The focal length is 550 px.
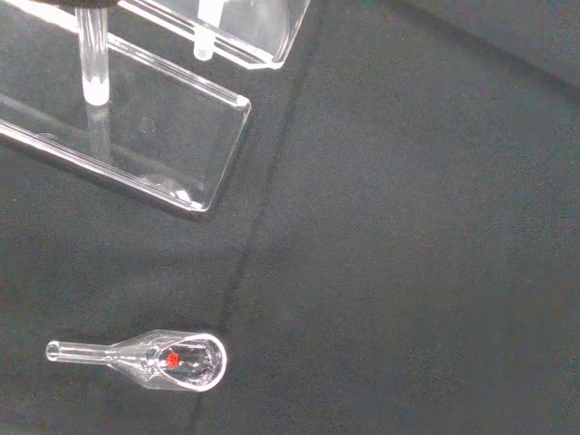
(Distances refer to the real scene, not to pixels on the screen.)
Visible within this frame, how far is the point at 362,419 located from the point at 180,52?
0.299 m

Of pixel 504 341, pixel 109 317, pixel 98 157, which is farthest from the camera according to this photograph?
pixel 504 341

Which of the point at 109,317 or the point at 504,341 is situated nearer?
the point at 109,317

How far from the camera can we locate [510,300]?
1.491 feet

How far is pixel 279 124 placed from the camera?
42.9 centimetres

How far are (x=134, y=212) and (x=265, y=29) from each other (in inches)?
7.61

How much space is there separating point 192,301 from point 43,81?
18.2cm

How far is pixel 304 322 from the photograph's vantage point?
0.396 meters

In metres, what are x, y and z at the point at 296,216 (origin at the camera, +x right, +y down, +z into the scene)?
(0.003, -0.002, 0.415)

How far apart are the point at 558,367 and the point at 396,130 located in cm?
23.3

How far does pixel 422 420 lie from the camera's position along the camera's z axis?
40.5cm

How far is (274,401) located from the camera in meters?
0.375

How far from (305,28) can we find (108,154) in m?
0.194

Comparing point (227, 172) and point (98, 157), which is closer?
point (98, 157)

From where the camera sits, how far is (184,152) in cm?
39.9

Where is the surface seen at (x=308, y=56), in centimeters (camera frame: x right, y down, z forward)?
(1.3, -13.2, 45.3)

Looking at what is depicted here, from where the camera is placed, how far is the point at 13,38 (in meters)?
0.382

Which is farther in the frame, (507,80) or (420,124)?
(507,80)

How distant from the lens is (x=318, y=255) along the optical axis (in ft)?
1.352

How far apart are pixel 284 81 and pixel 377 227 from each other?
0.453 feet

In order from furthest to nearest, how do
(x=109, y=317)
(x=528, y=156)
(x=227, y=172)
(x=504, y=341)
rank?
(x=528, y=156), (x=504, y=341), (x=227, y=172), (x=109, y=317)

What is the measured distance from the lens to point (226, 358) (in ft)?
1.187

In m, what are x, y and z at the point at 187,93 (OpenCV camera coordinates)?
(-0.078, -0.092, 0.411)
